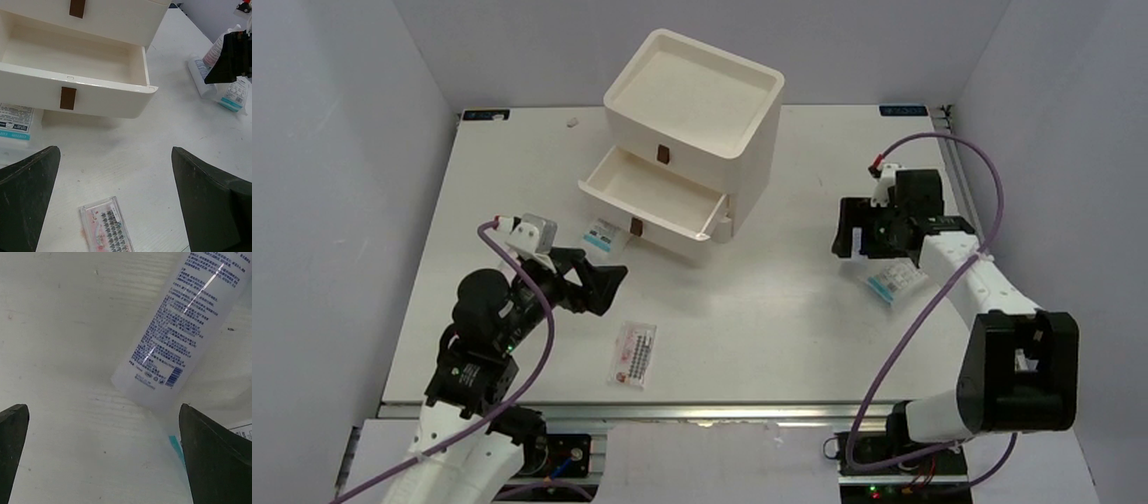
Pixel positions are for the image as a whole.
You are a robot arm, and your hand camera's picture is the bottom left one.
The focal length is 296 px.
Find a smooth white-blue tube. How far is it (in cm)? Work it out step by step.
Position in the image: (198, 300)
Opposite edges: (172, 274), (230, 310)
Apparent size = sqrt((230 - 172)**2 + (310 - 274)**2) = 68 px
Physical size ~ 3.9 cm
Depth = focal length * physical size / apparent size = 296 * 3.9 / 68 = 17.0 cm
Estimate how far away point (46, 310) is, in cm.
22.4
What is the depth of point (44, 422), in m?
0.246
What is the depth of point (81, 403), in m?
0.235
